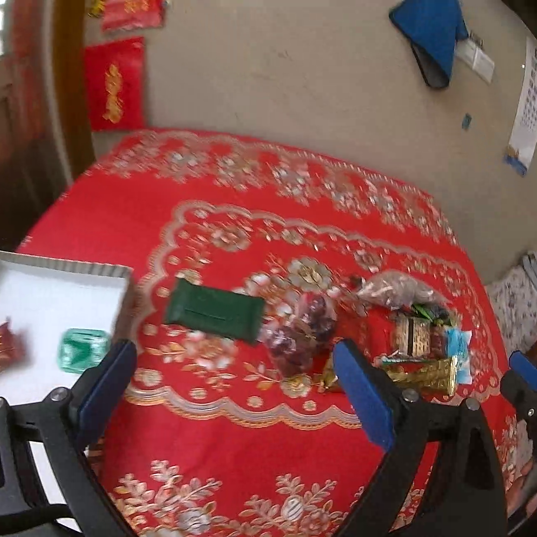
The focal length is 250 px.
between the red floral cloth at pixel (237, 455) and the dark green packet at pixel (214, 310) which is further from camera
The dark green packet

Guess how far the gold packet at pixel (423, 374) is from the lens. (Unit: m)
Approx. 0.188 m

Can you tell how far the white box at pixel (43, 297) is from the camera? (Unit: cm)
Approx. 22.5 cm

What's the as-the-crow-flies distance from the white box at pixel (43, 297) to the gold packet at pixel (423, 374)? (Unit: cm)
Approx. 41.2 cm

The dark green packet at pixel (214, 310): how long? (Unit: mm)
Approx. 94 mm

